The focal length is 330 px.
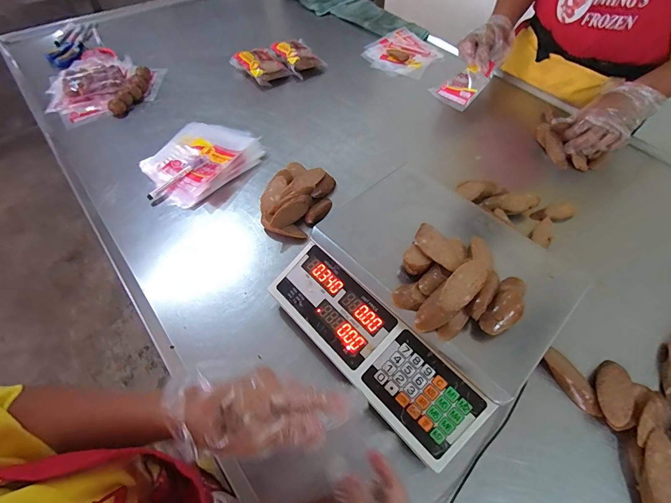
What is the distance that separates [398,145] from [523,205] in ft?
1.180

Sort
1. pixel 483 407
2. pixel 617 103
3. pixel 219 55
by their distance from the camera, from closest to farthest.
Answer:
pixel 483 407 < pixel 617 103 < pixel 219 55

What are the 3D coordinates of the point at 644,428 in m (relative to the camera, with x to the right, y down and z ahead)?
(0.395, 0.226, 0.419)

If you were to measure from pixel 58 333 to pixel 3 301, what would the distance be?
291mm

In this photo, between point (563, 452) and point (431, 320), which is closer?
point (431, 320)

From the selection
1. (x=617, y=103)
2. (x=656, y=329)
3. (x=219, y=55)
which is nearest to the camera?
(x=656, y=329)

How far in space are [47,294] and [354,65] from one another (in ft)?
5.352

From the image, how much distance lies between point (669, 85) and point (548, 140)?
0.768ft

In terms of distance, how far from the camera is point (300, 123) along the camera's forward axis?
0.826 m

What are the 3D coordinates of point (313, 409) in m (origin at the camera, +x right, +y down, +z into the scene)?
(-0.018, 0.135, 0.280)

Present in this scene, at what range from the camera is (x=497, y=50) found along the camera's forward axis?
81.3 centimetres

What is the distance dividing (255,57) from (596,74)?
2.894ft

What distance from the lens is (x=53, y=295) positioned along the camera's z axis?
1492 millimetres

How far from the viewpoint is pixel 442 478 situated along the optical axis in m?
0.400

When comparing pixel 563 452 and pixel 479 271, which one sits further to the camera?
pixel 563 452

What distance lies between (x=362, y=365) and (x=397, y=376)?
46 mm

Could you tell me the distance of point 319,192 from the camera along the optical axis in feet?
2.154

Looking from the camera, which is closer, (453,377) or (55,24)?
(453,377)

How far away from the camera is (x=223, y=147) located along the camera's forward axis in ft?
2.345

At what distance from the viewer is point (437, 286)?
0.400 metres

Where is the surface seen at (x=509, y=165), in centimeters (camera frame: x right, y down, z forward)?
(41.9, -20.9, 79.3)

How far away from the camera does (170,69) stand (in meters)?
0.936

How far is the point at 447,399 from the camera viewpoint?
391mm
